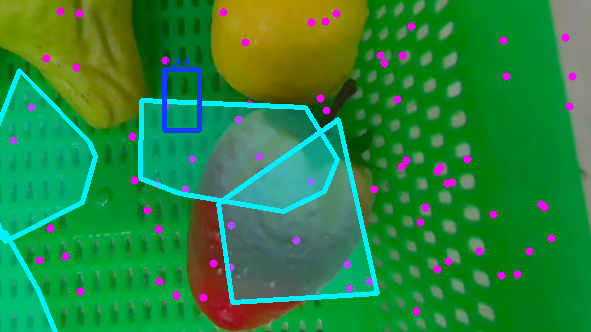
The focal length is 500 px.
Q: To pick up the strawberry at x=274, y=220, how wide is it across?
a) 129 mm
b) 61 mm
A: b) 61 mm
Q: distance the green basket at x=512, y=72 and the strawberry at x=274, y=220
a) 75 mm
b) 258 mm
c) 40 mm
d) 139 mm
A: a) 75 mm
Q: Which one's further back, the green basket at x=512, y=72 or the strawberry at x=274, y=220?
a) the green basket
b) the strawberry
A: b) the strawberry
